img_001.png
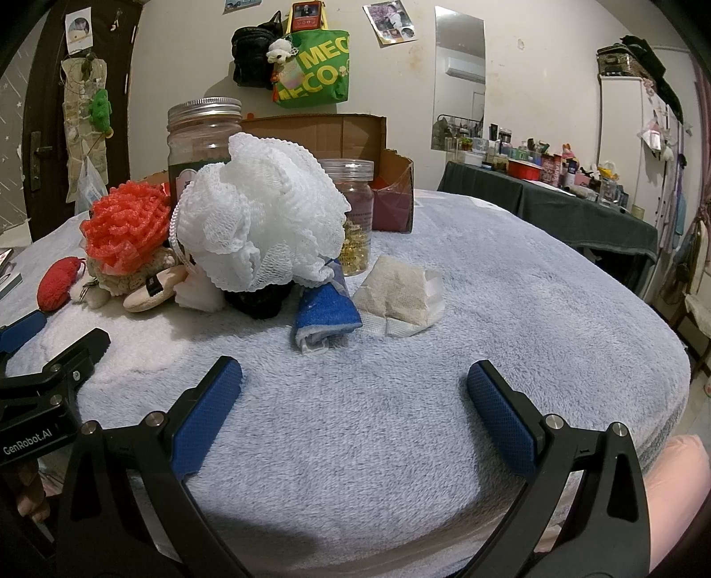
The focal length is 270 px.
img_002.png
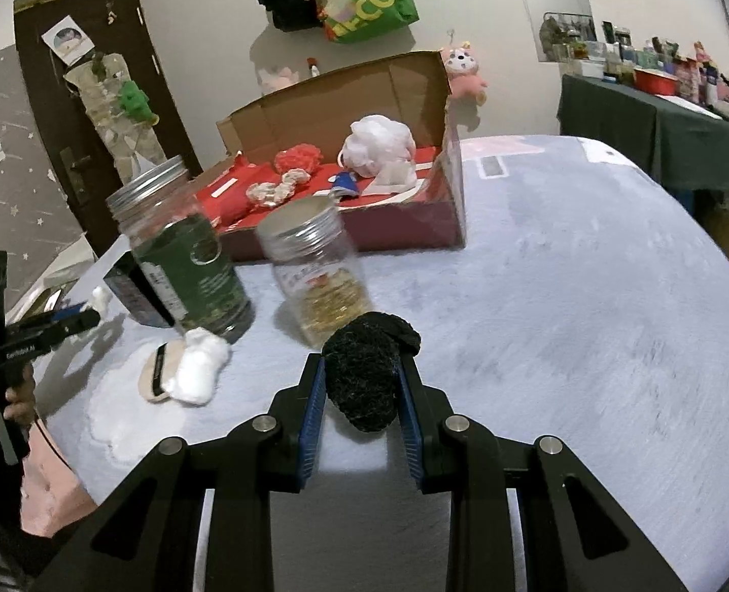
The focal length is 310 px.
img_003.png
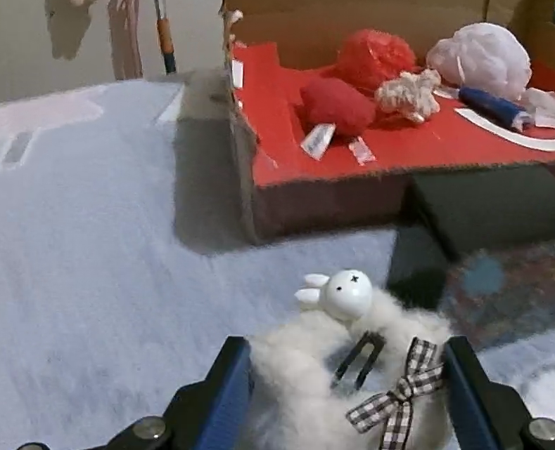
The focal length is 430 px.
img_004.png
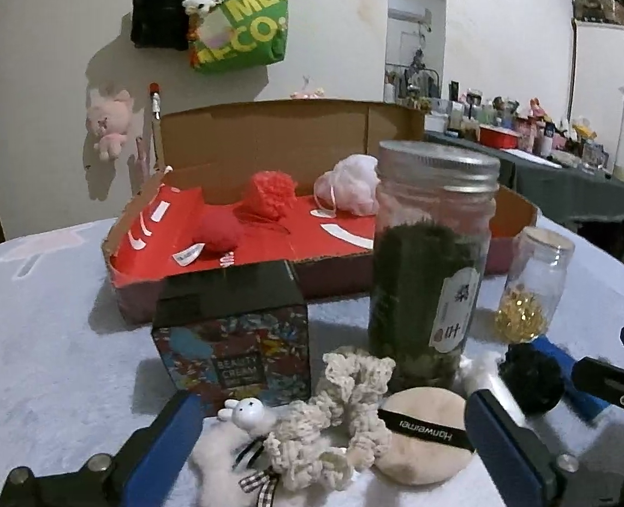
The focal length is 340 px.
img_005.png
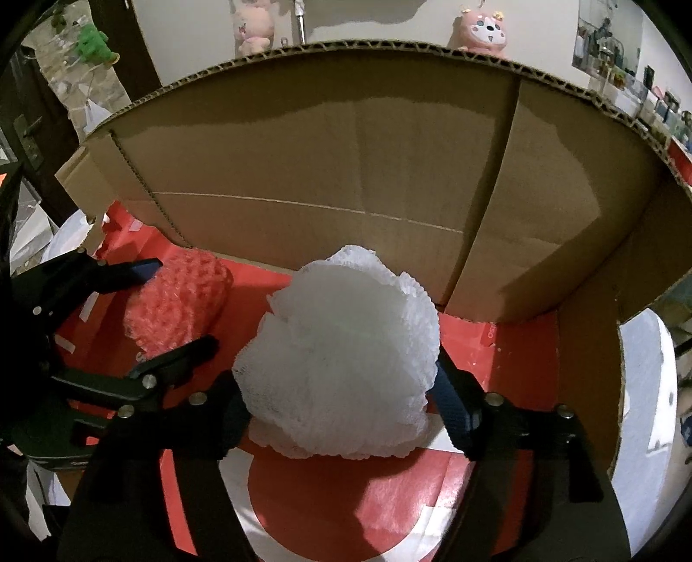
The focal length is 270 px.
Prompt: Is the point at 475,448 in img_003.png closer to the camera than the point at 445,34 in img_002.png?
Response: Yep.

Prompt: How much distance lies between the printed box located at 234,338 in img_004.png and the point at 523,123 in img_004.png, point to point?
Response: 1.465 m.

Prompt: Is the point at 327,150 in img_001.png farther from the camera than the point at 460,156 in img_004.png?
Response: Yep.

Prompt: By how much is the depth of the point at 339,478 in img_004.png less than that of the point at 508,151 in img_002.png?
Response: 0.227 m.

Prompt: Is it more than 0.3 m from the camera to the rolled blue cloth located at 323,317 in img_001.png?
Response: Nope.

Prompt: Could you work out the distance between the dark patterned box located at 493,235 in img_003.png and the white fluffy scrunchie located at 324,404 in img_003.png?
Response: 0.074 m.

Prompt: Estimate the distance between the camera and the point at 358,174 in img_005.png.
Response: 0.095 m.

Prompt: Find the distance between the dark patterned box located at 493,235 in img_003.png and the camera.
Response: 0.123 m.

